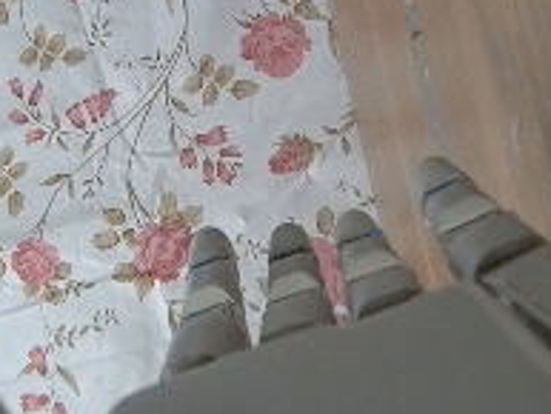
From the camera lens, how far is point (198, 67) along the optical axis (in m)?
0.616

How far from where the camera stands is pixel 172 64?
0.618 meters

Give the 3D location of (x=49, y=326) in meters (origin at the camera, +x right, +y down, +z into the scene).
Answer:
(-0.225, 0.109, 0.608)

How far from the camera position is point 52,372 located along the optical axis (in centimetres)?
60.8

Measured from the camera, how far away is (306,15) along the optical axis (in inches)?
24.14

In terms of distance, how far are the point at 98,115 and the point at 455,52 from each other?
425 millimetres

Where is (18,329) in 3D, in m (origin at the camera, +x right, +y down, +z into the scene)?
(-0.258, 0.112, 0.609)

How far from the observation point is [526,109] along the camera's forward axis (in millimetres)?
225

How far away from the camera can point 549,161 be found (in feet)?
0.718

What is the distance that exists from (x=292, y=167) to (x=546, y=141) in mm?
397

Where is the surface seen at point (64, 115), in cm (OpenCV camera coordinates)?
(-21.9, -8.7, 62.4)

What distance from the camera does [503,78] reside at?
0.238 meters

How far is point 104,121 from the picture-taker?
0.620 m

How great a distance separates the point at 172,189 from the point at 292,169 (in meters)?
0.116

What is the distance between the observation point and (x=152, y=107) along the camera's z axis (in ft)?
2.024

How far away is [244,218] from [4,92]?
280 millimetres

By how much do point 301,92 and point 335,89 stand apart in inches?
1.25
